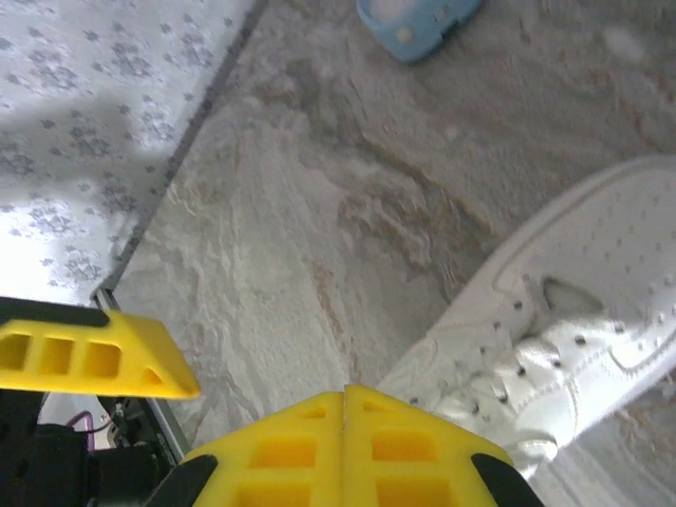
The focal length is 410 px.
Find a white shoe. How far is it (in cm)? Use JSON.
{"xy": [560, 332], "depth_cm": 16.4}
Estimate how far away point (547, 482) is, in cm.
21.7
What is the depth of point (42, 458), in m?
0.319
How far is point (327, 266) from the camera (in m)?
0.351
